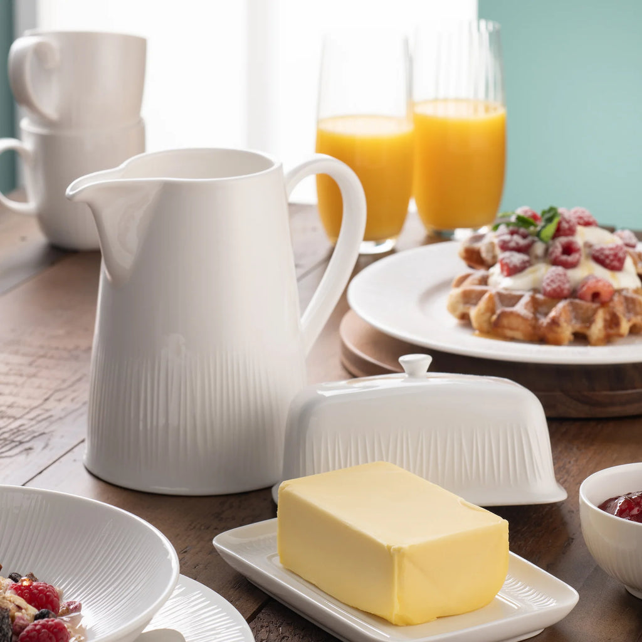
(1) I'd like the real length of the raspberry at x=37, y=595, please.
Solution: 2.4 cm
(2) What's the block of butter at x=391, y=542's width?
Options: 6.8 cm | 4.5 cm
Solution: 6.8 cm
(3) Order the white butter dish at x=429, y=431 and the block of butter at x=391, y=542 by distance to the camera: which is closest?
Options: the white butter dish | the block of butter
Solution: the block of butter
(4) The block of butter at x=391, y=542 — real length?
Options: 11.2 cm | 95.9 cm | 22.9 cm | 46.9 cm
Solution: 11.2 cm
